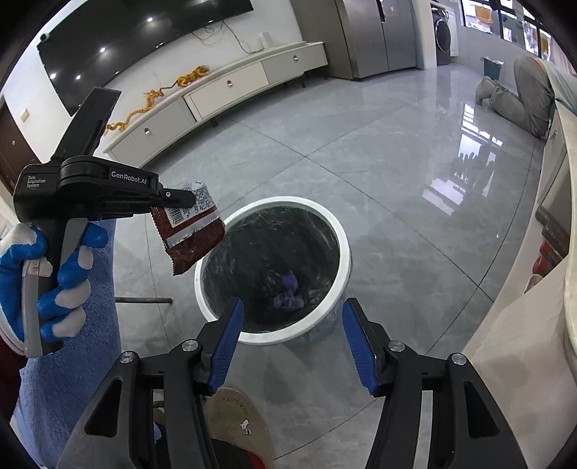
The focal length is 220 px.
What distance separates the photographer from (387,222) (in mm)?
604

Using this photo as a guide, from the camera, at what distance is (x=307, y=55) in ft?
4.149

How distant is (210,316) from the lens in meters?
0.289

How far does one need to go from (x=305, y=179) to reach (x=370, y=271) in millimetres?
428

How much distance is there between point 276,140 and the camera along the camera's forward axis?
1.032 metres

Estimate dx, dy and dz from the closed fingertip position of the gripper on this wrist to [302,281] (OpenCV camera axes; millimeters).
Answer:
(20, 43, 359)

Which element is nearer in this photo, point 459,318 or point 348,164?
point 459,318

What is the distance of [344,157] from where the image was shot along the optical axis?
2.687 ft

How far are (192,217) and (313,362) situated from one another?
405 mm

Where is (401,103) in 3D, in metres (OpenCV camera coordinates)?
(0.644, -0.848, 1.016)

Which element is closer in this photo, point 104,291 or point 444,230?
point 104,291

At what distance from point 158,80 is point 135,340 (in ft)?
5.367

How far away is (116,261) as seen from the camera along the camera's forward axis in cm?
88.1

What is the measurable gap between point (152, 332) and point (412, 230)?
87.9 cm

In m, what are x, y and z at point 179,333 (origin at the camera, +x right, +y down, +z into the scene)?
(-0.346, 0.268, 0.576)

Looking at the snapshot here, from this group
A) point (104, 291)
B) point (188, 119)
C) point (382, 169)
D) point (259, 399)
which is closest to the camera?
point (104, 291)

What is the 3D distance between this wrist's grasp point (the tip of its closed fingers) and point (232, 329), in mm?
42

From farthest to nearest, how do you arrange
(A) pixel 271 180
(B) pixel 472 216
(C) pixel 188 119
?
(C) pixel 188 119 → (A) pixel 271 180 → (B) pixel 472 216

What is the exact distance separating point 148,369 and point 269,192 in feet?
2.571

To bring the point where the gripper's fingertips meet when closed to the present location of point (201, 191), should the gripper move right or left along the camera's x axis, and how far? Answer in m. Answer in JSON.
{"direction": "left", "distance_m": 0.106}

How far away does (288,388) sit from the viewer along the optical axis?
0.431 metres

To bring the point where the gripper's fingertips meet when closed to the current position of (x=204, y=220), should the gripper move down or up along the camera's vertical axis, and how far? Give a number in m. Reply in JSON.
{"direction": "up", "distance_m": 0.065}

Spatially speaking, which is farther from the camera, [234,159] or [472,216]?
[234,159]

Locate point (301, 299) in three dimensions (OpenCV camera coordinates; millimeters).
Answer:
(18, 119, 479)

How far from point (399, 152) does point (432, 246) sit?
450 millimetres

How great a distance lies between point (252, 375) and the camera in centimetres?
46.7

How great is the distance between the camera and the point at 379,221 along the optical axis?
61.5cm
